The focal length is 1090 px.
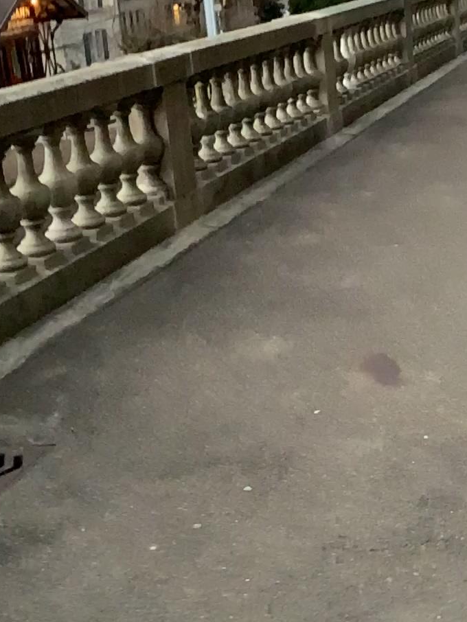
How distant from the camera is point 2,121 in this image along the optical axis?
4.95 metres

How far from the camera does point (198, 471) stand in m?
3.49

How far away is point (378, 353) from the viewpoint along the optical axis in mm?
4184

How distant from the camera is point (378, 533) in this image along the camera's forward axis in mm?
2955

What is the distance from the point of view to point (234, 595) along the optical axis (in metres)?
2.77

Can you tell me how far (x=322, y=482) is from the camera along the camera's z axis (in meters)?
3.31

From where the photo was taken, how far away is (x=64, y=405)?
4220 millimetres

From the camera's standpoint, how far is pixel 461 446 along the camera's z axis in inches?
134
